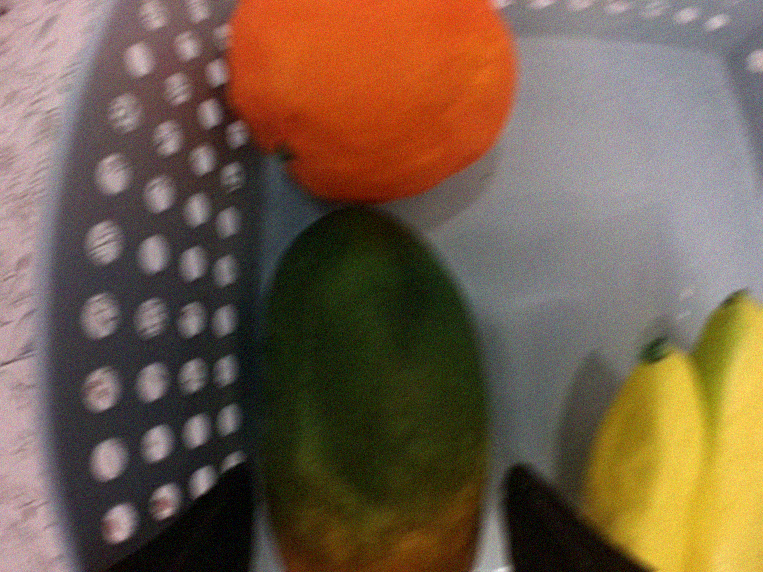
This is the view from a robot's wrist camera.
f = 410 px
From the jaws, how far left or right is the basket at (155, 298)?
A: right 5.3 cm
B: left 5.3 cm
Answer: B
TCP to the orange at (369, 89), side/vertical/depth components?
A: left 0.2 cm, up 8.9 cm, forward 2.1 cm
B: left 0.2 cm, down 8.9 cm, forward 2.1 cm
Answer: A
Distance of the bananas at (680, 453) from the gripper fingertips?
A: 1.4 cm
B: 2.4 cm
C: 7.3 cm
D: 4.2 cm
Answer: C
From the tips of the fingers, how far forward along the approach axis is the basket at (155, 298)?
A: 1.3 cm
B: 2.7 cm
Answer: A
